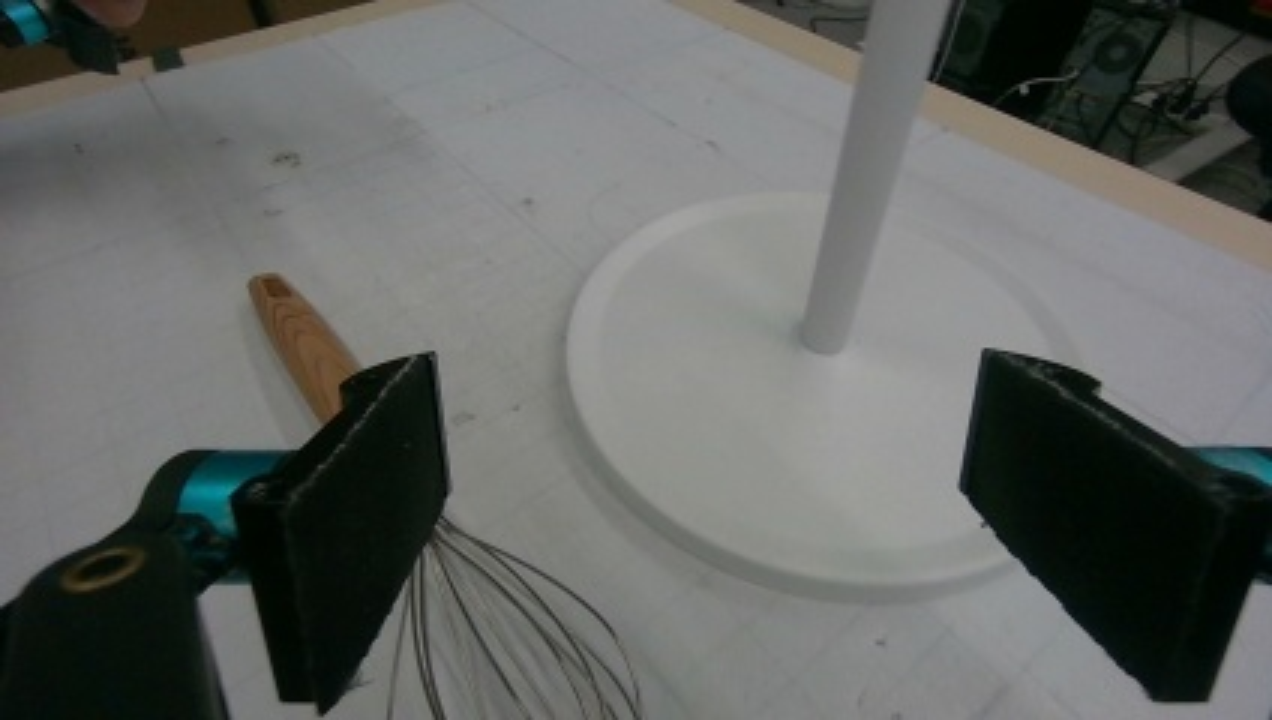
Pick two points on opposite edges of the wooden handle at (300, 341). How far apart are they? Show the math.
Real span ≈ 2.0 cm
Edges: (281, 354), (326, 325)
Span in the image = √((326 - 281)² + (354 - 325)²) = 54 px
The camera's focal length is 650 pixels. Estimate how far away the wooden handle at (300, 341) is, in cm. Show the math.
Depth = focal length · real span / span in the image = 650 · 2.0 / 54 = 24.1 cm
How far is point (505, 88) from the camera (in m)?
0.44
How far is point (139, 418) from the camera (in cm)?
25.4
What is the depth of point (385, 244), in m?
0.33
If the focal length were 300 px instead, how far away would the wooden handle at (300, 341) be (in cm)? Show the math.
Depth = focal length · real span / span in the image = 300 · 2.0 / 54 = 11.1 cm
